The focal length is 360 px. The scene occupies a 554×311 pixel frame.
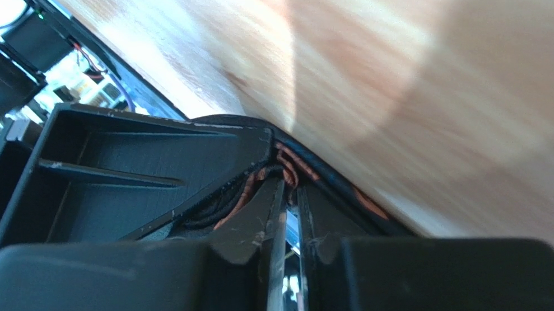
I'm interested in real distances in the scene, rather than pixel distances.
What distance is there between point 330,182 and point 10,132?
116 millimetres

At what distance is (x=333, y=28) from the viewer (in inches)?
2.37

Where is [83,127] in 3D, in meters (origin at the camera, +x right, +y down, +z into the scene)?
(-0.075, -0.011, 0.144)

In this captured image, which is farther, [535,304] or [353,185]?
[353,185]

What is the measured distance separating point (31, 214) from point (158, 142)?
47 mm

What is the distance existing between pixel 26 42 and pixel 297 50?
0.492 meters

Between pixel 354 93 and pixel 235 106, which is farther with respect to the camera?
pixel 235 106

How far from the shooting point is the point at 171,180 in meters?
0.132

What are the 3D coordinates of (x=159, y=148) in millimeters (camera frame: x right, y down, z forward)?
(-45, -3, 140)

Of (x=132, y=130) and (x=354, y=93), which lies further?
(x=132, y=130)

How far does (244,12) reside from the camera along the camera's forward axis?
0.262 ft

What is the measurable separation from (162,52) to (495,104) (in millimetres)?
170

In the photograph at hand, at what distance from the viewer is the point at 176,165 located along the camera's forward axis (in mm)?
136

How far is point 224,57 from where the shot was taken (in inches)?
4.65

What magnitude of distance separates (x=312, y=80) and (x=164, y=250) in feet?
0.187

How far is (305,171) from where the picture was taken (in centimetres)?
13.3

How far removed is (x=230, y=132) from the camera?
138mm

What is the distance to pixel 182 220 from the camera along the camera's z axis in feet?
0.424

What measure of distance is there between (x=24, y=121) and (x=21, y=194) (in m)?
0.032

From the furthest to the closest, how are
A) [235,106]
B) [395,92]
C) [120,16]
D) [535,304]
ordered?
[120,16] → [235,106] → [395,92] → [535,304]

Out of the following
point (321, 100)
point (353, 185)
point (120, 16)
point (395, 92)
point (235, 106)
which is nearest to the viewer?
point (395, 92)

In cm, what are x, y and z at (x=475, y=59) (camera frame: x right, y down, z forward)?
(2.5, -1.2, 4.3)

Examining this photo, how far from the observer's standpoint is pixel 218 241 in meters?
0.079
